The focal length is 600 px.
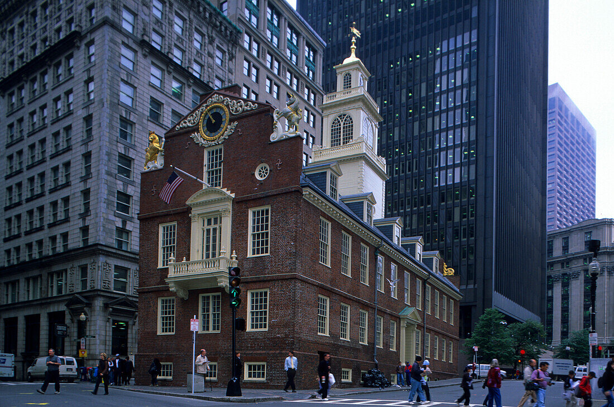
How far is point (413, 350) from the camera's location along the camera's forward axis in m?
46.3

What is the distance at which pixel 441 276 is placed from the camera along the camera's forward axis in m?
59.8

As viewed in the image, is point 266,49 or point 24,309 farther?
point 266,49

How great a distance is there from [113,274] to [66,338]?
23.2 feet

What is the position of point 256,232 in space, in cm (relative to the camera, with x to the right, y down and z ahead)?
(-267, 153, 3172)

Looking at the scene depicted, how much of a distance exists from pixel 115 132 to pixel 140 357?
975 inches

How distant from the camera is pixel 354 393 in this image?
29250mm

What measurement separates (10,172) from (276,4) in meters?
38.2

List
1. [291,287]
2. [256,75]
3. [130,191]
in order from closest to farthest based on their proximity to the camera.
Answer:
[291,287], [130,191], [256,75]

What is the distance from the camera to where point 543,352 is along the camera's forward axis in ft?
235

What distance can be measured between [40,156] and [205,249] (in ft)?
113

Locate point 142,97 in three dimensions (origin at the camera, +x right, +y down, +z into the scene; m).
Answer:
(-15.31, -9.87, 55.94)

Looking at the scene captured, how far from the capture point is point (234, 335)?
76.1 feet

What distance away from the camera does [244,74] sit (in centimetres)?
7112

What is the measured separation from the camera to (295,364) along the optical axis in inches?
1078

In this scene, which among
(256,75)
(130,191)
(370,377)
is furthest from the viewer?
(256,75)

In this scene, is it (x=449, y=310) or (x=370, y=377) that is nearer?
(x=370, y=377)

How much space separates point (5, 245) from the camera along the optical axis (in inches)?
2443

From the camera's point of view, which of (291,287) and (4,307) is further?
(4,307)

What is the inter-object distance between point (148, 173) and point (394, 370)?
2211cm

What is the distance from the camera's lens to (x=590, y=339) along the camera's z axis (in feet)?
84.8

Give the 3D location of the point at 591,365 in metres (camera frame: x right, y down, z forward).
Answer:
(13.65, 7.75, 28.78)

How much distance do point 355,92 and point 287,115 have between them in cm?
1957
